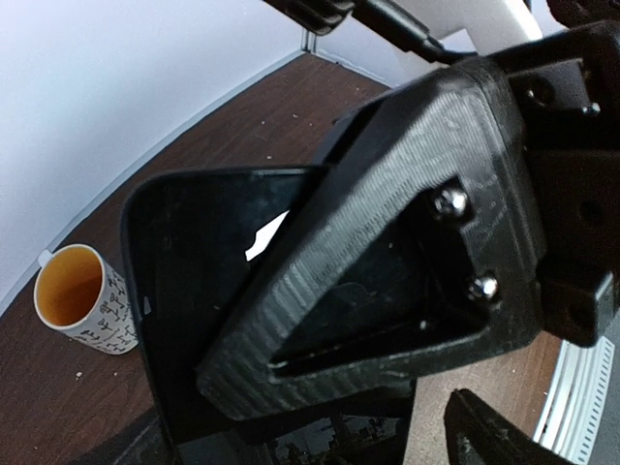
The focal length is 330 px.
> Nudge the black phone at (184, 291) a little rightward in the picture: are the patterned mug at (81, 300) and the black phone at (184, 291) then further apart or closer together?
further apart
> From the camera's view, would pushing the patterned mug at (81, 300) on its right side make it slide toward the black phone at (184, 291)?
no
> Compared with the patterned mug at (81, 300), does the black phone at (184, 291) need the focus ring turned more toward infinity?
no
